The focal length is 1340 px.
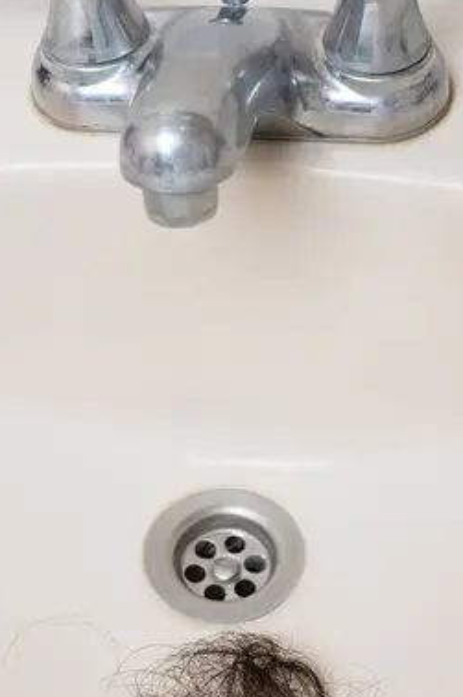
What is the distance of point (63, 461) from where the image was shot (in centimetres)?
55

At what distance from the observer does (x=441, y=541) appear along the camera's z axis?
52cm

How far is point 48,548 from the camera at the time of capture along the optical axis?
529 mm

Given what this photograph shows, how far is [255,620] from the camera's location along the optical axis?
1.68 ft

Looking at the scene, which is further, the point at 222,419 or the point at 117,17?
the point at 222,419

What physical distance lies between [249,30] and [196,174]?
84 mm

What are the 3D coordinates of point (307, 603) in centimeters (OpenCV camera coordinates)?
(3, 10, 52)

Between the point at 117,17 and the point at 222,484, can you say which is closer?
the point at 117,17

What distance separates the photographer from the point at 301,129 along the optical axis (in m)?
0.47

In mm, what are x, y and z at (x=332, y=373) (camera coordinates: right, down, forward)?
(40, 10, 525)

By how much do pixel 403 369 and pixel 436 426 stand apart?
30 mm

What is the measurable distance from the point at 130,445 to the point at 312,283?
0.11 meters

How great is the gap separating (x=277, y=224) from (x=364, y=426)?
0.10 meters

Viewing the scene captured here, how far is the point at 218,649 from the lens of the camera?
1.65 feet

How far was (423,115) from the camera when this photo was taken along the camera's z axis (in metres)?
0.47

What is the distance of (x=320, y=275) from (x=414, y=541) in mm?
110

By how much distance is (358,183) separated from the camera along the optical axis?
47 cm

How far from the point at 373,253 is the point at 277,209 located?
0.13 ft

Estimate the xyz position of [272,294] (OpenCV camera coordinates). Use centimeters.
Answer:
(2, -2, 51)

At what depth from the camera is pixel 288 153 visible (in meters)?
0.47
